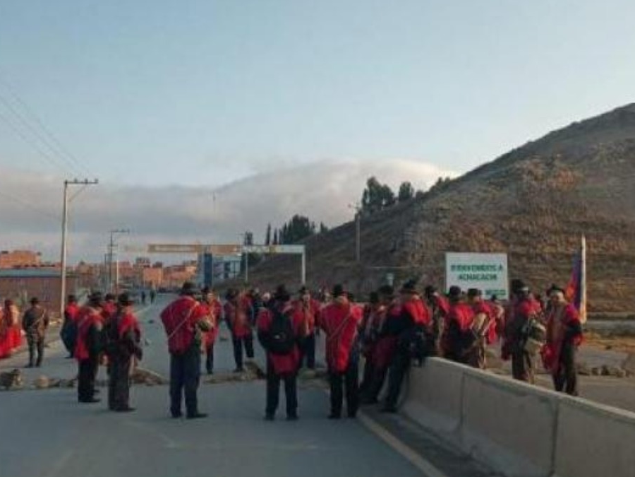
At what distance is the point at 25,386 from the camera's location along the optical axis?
17785mm

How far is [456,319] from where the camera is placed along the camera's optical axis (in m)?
14.8

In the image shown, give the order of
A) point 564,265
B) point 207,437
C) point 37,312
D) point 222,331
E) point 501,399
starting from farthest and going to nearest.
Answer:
1. point 564,265
2. point 222,331
3. point 37,312
4. point 207,437
5. point 501,399

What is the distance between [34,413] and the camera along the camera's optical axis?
13905 mm

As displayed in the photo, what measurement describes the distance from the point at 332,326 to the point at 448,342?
2117 mm

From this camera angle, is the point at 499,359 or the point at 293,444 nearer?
the point at 293,444

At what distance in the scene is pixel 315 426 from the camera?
41.1 ft

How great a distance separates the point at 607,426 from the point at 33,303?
60.1 feet

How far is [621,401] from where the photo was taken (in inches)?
668

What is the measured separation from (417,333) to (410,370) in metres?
0.62

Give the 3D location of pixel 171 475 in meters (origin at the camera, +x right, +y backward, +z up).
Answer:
(-1.24, -8.97, -2.01)

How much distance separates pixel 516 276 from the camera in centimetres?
7079

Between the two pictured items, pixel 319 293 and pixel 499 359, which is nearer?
pixel 499 359

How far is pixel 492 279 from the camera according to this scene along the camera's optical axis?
26.1 m

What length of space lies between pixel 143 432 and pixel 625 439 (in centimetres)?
653

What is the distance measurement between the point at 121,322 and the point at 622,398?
8.46 m

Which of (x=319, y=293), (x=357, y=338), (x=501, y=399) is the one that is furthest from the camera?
(x=319, y=293)

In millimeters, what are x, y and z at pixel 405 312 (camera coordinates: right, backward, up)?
(1122, -13601, -947)

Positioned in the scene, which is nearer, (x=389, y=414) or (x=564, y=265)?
(x=389, y=414)

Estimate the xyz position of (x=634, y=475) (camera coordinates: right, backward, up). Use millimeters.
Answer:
(1928, -6512, -1442)

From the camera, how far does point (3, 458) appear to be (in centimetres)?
990

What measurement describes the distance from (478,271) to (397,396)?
12600 millimetres

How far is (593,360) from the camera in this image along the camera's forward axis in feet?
94.1
